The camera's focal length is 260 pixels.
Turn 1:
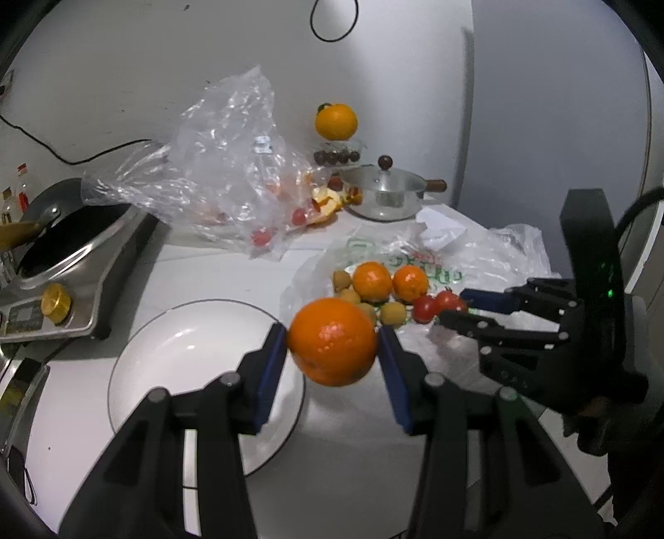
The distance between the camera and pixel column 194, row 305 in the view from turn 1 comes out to 22.6 cm.
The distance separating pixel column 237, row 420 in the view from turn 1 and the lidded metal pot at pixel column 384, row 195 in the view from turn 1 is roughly 40.7 cm.
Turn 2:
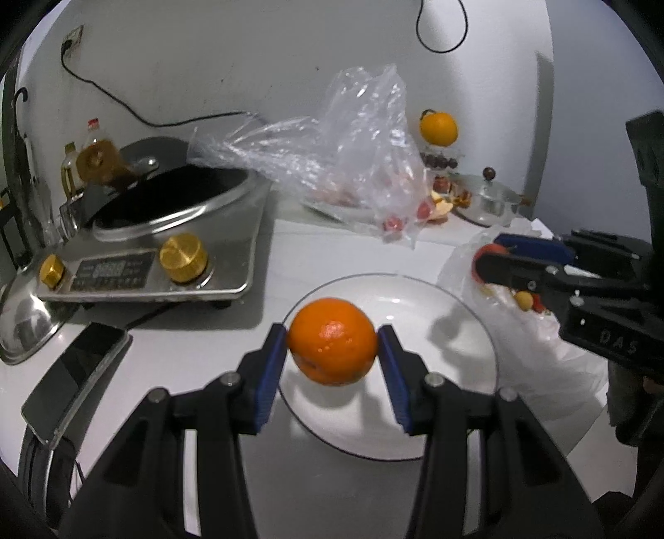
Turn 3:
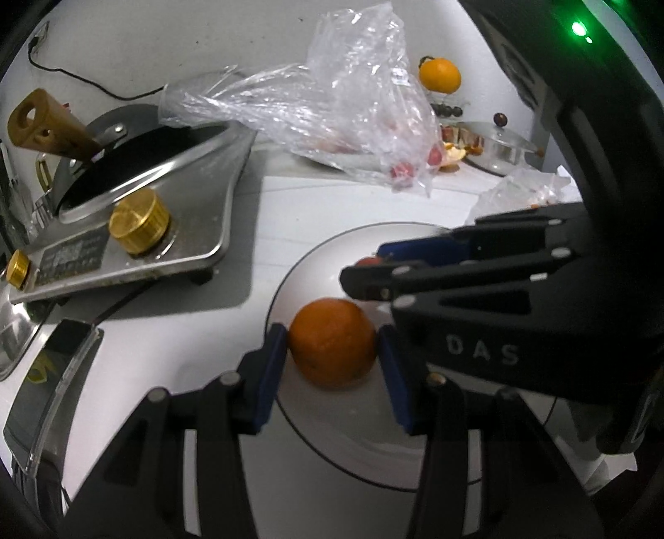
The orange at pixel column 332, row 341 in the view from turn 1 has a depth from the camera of 10.5 cm.
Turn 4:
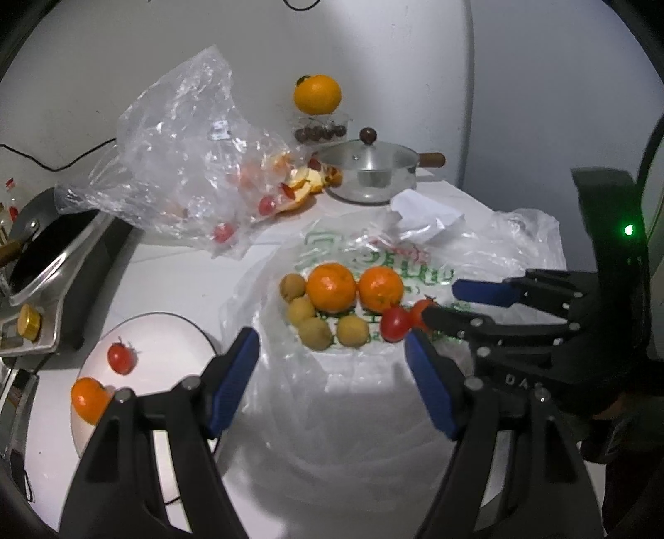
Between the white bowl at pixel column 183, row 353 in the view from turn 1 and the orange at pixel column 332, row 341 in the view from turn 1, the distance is 18.3 cm.
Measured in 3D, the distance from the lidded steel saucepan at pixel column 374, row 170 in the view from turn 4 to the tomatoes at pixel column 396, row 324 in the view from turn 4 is 23.3 cm.
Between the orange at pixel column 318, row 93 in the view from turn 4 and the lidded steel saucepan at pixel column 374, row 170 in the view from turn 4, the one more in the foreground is the lidded steel saucepan.
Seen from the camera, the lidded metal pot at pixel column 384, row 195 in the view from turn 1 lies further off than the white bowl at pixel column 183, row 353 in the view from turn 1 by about 20.7 cm.
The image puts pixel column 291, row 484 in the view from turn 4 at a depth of 12.0 cm.
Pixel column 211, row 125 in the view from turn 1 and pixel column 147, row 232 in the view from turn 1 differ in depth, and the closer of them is pixel column 211, row 125 in the view from turn 1.
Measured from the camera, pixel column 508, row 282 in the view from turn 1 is 28.7 cm away.
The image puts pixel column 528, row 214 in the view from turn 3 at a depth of 9.6 cm.
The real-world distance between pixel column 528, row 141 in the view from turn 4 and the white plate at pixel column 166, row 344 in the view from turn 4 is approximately 66.4 cm.
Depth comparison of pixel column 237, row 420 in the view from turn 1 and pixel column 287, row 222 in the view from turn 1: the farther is pixel column 287, row 222 in the view from turn 1.
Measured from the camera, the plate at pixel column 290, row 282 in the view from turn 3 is 15.3 cm away.
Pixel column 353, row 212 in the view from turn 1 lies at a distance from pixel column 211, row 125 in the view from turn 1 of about 30.3 cm.
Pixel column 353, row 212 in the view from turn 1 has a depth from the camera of 48.1 cm.
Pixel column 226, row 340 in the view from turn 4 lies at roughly 18.5 cm from the camera.
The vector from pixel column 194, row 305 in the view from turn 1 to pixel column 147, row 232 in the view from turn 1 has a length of 26.6 cm.
